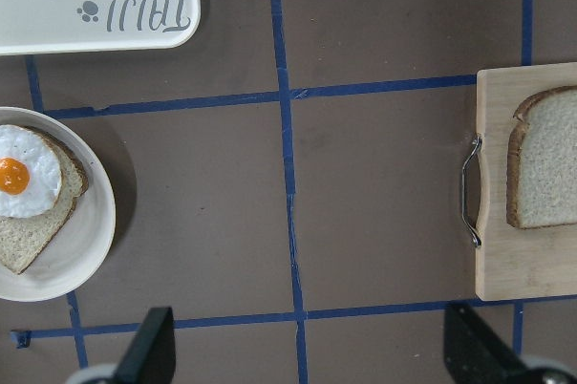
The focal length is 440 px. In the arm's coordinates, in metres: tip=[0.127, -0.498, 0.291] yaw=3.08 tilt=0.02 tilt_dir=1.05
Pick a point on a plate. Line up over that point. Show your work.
Plate: pixel (76, 250)
Going straight down, the gripper lands at: (287, 175)
Error right in the image ~ -0.222 m
Error up in the image ~ -0.076 m
Image right, in the arm's axes = (cos(yaw), sin(yaw)) = (cos(3.08), sin(3.08)) = (-0.998, 0.062)
Image up, in the arm's axes = (-sin(yaw), cos(yaw)) = (-0.062, -0.998)
Move = error right * image right + error up * image up = -0.222 * (-0.998, 0.062) + (-0.076) * (-0.062, -0.998) = (0.226, 0.062) m
Target = tip + move = (0.127, -0.498) + (0.226, 0.062) = (0.353, -0.436) m
Length of the move = sqrt(0.226**2 + 0.062**2) = 0.234 m
Lined up already (within 0.02 m)? 0.234 >= 0.02, so no
